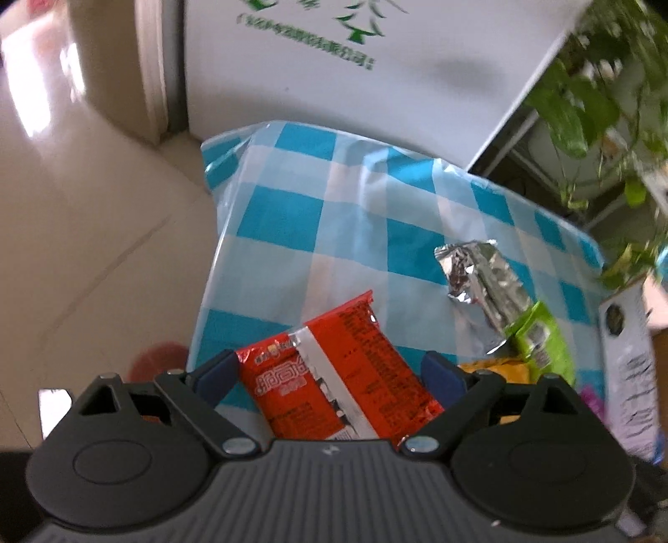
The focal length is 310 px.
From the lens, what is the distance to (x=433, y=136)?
313mm

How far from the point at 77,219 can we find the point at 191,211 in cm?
25.4

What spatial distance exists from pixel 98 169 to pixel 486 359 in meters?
0.76

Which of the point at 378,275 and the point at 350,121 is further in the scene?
the point at 350,121

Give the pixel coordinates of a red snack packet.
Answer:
[334, 376]

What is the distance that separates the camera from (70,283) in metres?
0.41

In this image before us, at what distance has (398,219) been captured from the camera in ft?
0.83

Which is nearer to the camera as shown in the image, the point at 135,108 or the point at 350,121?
the point at 350,121

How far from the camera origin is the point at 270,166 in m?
0.25

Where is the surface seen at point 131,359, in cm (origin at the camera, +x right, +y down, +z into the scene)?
(-30.5, 12.0, 39.7)

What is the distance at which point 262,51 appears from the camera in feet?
1.10

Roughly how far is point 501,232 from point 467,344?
0.500ft

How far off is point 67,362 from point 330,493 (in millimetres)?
536

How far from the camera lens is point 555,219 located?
35.7 centimetres

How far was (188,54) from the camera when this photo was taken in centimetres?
40.2

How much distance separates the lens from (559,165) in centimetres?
46.3

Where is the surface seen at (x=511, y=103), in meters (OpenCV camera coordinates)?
(0.178, -0.175, 0.232)

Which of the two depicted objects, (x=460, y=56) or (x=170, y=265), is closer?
(x=460, y=56)
